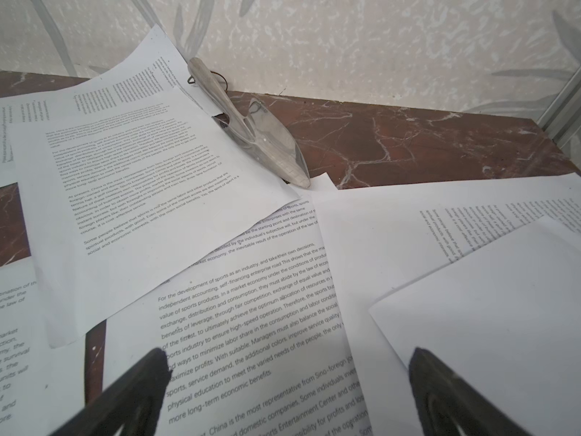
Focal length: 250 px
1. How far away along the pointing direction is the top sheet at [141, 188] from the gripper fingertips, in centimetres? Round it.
18
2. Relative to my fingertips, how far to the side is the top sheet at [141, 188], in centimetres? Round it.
left: 14
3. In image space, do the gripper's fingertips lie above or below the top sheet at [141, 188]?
below
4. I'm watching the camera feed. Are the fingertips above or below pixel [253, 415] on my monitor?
above
